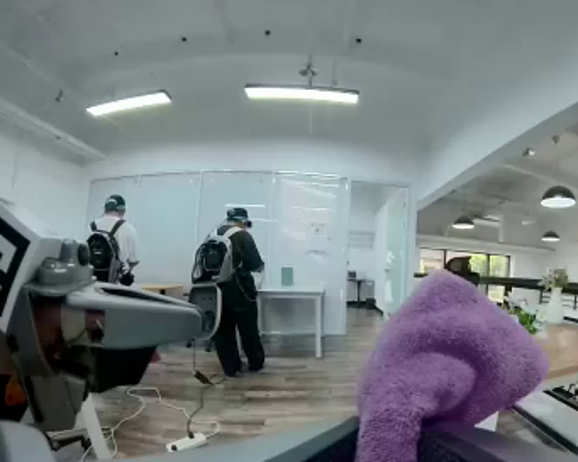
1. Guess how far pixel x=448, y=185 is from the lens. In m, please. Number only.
2.9
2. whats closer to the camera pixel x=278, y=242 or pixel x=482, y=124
pixel x=482, y=124
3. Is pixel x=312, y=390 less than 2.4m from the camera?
yep
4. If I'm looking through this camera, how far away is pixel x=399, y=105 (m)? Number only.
3.7
